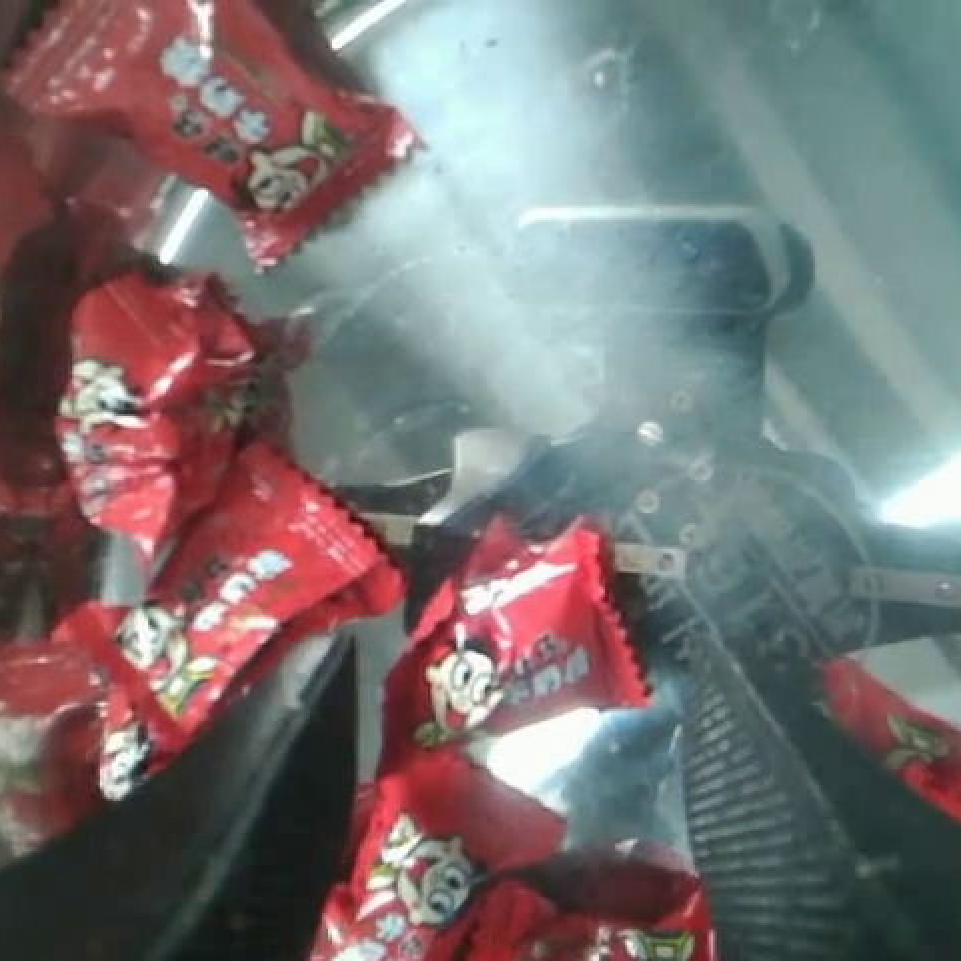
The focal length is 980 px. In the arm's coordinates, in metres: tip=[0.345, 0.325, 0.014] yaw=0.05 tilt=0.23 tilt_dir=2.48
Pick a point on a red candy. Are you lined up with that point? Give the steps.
Red candy: pixel (515, 663)
Spot straight below the gripper: (539, 666)
Gap right in the image ~ -0.003 m
Gap up in the image ~ 0.000 m
Image right, in the arm's axes = (cos(yaw), sin(yaw)) = (cos(0.05), sin(0.05)) = (0.999, 0.050)
Image up, in the arm's axes = (-sin(yaw), cos(yaw)) = (-0.050, 0.999)
Move = gap right * image right + gap up * image up = -0.003 * (0.999, 0.050) + 0.000 * (-0.050, 0.999) = (-0.003, 0.000) m
Goal = tip + move = (0.345, 0.325) + (-0.003, 0.000) = (0.342, 0.325) m
Distance to move = sqrt((-0.003)**2 + 0.000**2) = 0.003 m
Lined up (within 0.02 m)? 0.003 < 0.02, so yes
